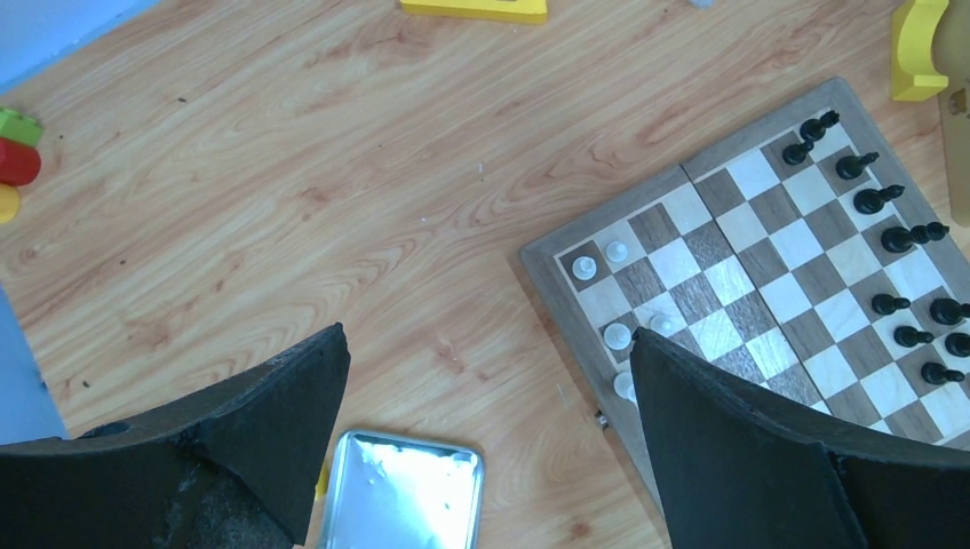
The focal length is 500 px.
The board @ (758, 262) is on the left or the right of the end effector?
right
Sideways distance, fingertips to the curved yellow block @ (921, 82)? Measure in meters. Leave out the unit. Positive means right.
0.327
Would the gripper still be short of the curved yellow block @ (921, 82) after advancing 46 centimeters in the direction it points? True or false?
False.
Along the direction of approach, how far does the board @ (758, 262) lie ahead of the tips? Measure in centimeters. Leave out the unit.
16.3
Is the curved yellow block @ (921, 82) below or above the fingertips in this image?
Above.
